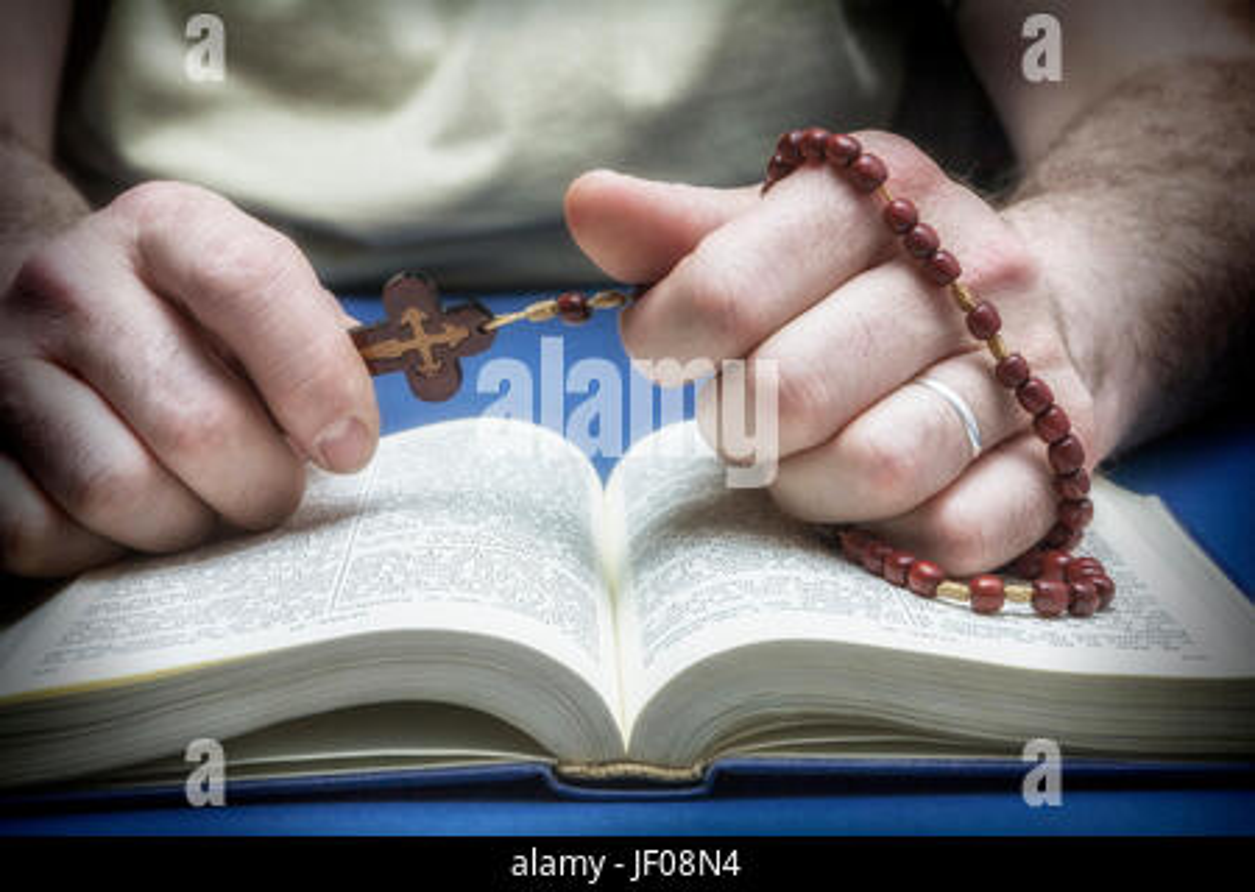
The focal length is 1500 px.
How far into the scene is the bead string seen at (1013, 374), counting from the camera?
34.9 cm.
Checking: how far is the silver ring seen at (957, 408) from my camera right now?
34.4 cm.
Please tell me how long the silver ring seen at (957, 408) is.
2.1 cm.
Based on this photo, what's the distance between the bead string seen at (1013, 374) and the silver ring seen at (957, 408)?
1.7 cm.
